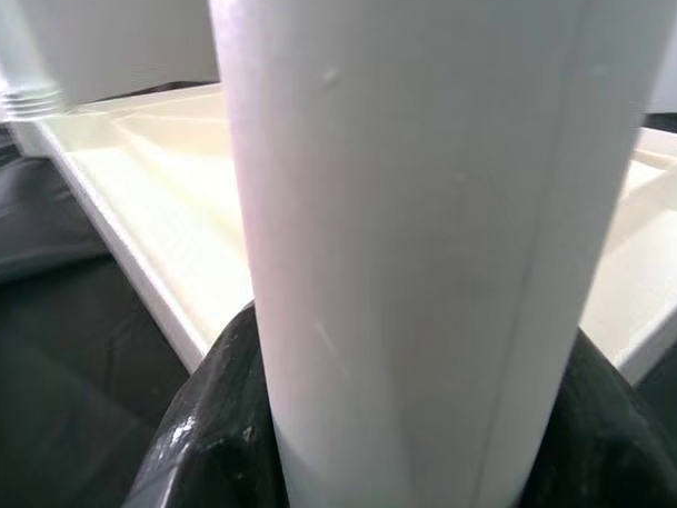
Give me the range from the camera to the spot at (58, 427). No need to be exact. approximately 7 in
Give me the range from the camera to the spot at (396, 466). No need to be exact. approximately 2 in
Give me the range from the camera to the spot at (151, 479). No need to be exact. approximately 2 in
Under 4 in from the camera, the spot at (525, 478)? yep
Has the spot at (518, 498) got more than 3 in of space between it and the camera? nope
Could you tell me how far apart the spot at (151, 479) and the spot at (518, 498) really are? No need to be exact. approximately 2 in
